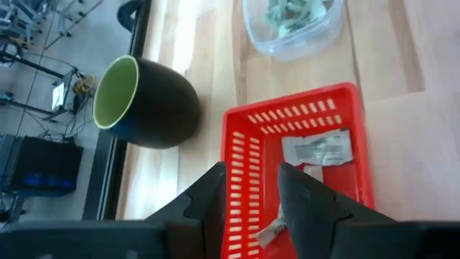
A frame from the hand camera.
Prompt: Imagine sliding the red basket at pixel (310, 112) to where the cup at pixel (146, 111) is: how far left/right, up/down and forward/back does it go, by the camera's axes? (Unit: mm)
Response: 153mm to the left / 5mm up / 43mm forward

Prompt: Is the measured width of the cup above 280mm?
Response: no

